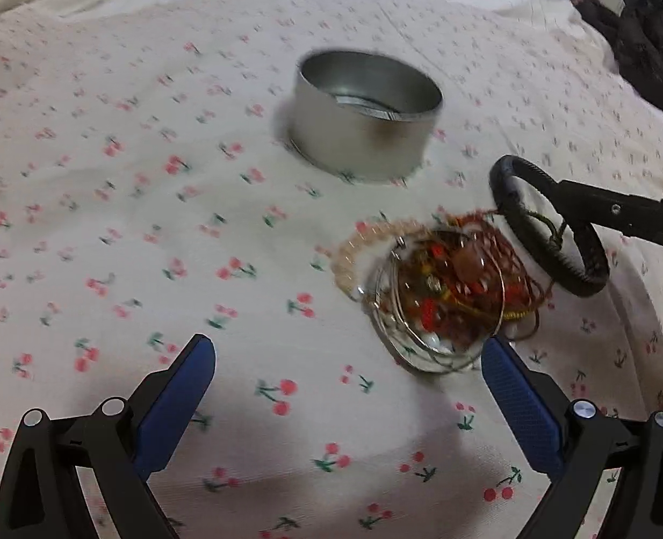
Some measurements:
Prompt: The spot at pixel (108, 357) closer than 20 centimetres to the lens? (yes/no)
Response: yes

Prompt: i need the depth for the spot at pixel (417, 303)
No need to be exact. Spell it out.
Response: fourteen centimetres

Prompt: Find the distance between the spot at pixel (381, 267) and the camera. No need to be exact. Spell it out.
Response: seventeen centimetres

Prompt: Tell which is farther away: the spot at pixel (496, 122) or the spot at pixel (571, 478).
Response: the spot at pixel (496, 122)

